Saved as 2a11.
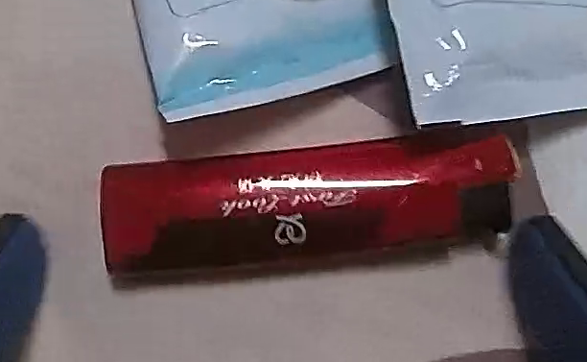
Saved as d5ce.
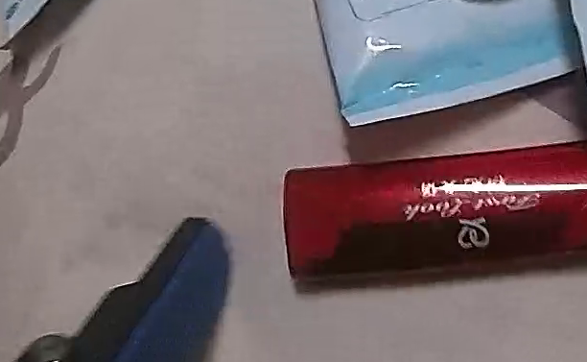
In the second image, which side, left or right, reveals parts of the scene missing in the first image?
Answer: left
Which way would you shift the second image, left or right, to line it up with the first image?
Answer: left
